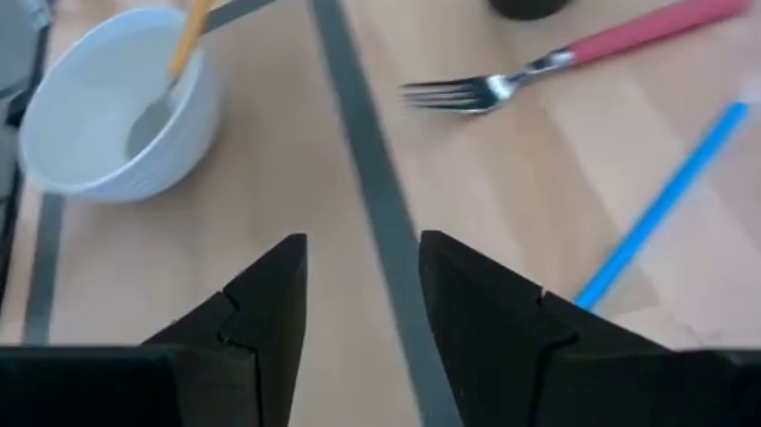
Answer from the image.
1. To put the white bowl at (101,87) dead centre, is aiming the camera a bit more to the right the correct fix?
no
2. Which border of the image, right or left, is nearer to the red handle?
right
